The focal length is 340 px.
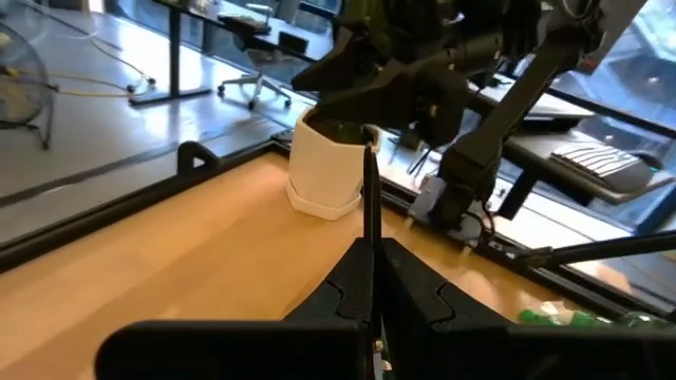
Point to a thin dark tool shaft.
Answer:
[371, 195]

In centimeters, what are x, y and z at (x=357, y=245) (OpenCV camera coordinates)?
(0.5, 1.5, 9.8)

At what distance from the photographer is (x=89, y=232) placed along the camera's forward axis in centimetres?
40.3

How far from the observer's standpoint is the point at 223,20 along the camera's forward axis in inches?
78.87

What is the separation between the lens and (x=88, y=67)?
2941 millimetres

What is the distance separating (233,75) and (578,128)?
3.27m

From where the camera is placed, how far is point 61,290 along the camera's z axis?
1.110 feet

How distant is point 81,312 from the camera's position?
326 mm

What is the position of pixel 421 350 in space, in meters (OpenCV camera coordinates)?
(0.015, 0.029, 0.062)

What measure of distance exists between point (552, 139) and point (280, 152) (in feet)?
2.96

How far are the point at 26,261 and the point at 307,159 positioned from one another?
0.34 metres

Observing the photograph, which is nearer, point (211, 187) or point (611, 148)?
point (211, 187)

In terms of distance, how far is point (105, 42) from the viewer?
3.55 m

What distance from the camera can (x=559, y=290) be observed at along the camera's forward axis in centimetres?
54.4

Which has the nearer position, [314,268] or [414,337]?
[414,337]

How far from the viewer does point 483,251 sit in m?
0.58

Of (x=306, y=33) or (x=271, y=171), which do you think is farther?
(x=306, y=33)

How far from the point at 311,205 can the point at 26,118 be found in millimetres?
2250
